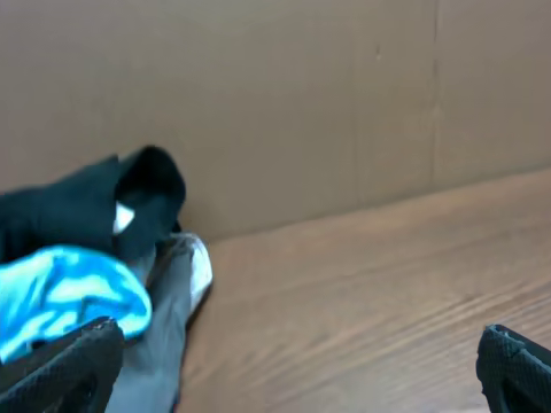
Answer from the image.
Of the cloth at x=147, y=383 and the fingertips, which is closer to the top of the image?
the fingertips
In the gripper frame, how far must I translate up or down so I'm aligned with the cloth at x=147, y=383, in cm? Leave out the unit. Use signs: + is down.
21.7
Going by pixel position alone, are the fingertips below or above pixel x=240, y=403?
above
